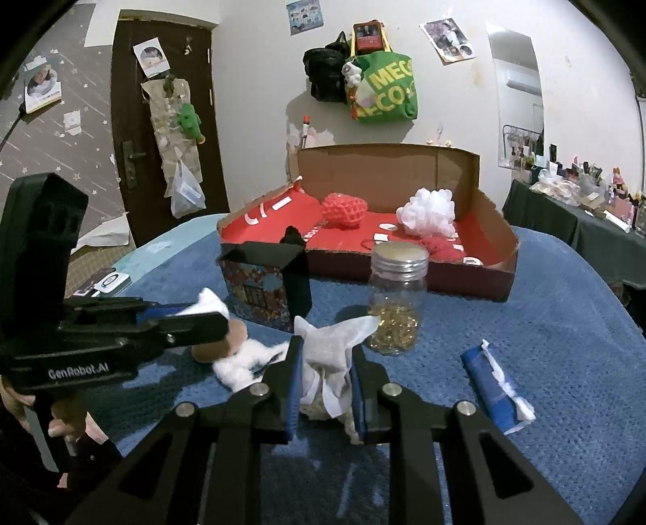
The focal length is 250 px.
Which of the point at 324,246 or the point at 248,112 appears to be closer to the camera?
the point at 324,246

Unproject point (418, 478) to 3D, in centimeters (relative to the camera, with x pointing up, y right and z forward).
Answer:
(-4.6, 2.2, 4.1)

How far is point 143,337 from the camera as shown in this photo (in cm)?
9.3

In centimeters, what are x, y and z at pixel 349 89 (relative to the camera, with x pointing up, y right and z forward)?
(89.7, 12.0, 90.4)

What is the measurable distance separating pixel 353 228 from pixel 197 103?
1.568 m

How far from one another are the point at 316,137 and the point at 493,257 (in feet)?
4.228

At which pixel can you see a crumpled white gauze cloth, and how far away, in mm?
[329,351], 101 mm

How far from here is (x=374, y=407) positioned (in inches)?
2.84

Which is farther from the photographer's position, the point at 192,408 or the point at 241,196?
the point at 241,196

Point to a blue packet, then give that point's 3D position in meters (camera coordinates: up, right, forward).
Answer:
(496, 391), at (-0.073, 0.114, 0.121)

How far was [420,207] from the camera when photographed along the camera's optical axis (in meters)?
0.337

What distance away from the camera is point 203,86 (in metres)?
1.132

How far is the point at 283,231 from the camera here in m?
0.396

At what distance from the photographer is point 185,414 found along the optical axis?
0.198 feet

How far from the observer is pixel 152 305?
14.0 cm

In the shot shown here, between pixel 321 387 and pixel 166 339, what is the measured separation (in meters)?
0.082

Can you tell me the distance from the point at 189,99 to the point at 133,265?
138.6 centimetres

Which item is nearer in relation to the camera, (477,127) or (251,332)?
(251,332)

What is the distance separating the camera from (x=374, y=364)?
94mm
